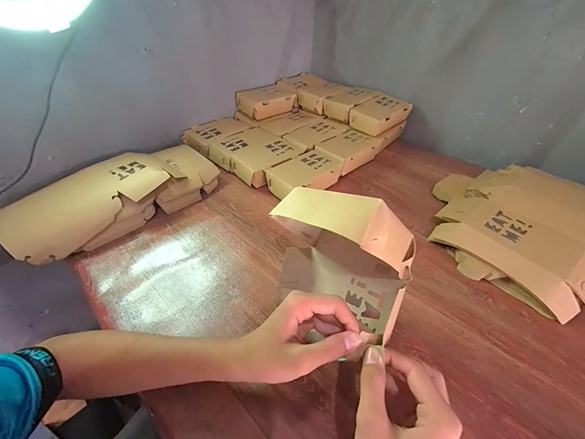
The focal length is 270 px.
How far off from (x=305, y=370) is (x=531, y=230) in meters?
0.425

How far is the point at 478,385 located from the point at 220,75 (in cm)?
94.9

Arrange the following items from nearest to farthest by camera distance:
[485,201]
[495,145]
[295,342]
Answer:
1. [295,342]
2. [485,201]
3. [495,145]

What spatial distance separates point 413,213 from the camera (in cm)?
54.7

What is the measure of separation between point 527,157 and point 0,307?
48.40 inches

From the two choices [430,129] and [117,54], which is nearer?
[117,54]

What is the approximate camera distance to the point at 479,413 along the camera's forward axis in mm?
287

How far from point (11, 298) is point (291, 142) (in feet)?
2.369

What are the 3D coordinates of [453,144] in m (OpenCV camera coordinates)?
(0.431, -0.201, 0.728)

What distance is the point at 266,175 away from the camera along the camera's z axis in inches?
22.48

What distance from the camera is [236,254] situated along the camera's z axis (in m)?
0.463

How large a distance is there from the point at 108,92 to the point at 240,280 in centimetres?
56.5

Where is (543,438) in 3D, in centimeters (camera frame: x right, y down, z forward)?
(25.0, 21.8, 27.1)

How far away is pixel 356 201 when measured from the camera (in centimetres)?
25.3

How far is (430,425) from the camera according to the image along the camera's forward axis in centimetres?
20.1

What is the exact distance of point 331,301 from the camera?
0.262m

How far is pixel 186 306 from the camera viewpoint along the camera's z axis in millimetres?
389

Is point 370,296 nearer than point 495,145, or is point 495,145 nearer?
point 370,296

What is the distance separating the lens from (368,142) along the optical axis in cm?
66.8

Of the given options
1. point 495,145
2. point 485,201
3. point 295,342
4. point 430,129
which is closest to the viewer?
point 295,342

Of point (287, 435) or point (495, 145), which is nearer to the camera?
point (287, 435)

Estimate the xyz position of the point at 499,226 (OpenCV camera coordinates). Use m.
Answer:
(0.334, 0.011, 0.440)

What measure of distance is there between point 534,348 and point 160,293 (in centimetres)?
50.4
